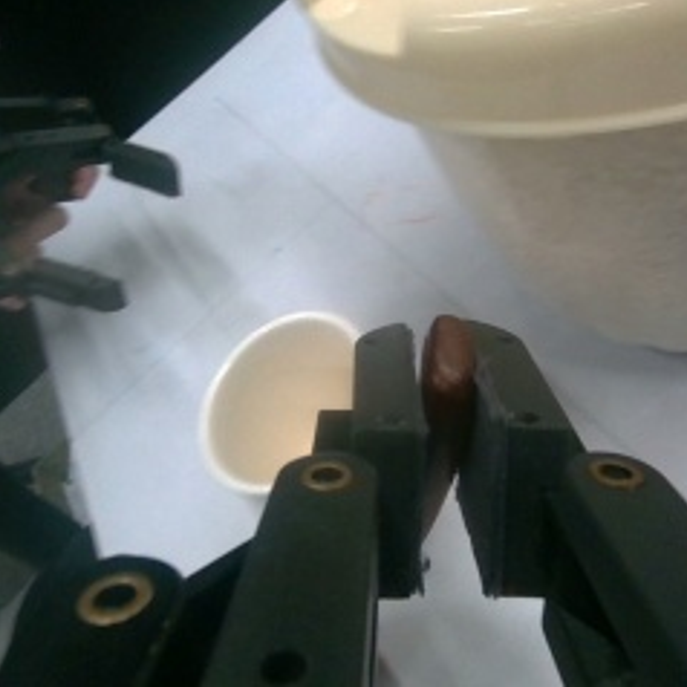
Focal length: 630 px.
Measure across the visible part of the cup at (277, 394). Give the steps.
Actual size ≈ 6.1 cm
Edges: (212, 469), (341, 322)
Size in pixels = √((341 − 212)² + (469 − 322)²) = 196 px
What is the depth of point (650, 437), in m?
0.21
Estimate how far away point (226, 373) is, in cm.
21.3
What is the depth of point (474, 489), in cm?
8.9
